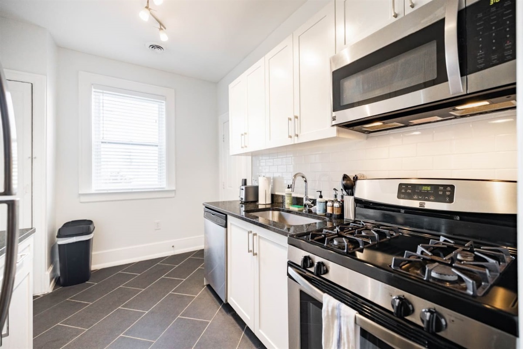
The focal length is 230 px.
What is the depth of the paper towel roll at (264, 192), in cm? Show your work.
Edges: (264, 176), (264, 204)
Actual span: about 31.1 cm
Apparent span = 204 - 176 = 28 px
Distance = focal length * actual span / apparent span = 230 * 31.1 / 28 = 255.5 cm
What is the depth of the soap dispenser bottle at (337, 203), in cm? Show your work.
Edges: (337, 189), (336, 217)
Actual span: about 20.5 cm
Apparent span = sqrt((337 - 336)^2 + (217 - 189)^2) = 28 px
Distance = focal length * actual span / apparent span = 230 * 20.5 / 28 = 168.4 cm
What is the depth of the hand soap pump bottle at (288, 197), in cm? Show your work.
Edges: (288, 184), (288, 208)
Actual span: about 23.1 cm
Apparent span = 208 - 184 = 24 px
Distance = focal length * actual span / apparent span = 230 * 23.1 / 24 = 221.4 cm
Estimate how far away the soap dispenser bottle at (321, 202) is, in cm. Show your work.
Edges: (321, 190), (320, 215)
Actual span: about 19.2 cm
Apparent span = sqrt((321 - 320)^2 + (215 - 190)^2) = 25 px
Distance = focal length * actual span / apparent span = 230 * 19.2 / 25 = 176.6 cm
